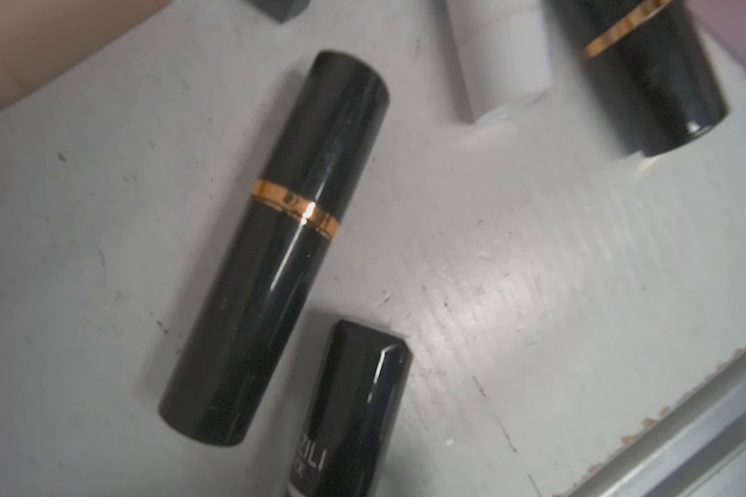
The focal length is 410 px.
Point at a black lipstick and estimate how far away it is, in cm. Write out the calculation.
Position in the image: (367, 357)
Edge pixels: (291, 470), (372, 494)
Size in pixels = sqrt((372 - 291)**2 + (494 - 470)**2) = 84 px
Physical size ~ 1.9 cm
Depth = focal length * physical size / size in pixels = 410 * 1.9 / 84 = 9.3 cm
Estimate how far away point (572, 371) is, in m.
0.12
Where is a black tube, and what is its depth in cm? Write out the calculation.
Position in the image: (306, 187)
Edge pixels: (194, 438), (360, 61)
Size in pixels = sqrt((360 - 194)**2 + (438 - 61)**2) = 412 px
Physical size ~ 8.2 cm
Depth = focal length * physical size / size in pixels = 410 * 8.2 / 412 = 8.2 cm
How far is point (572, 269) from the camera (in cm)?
11.6
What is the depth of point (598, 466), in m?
0.12
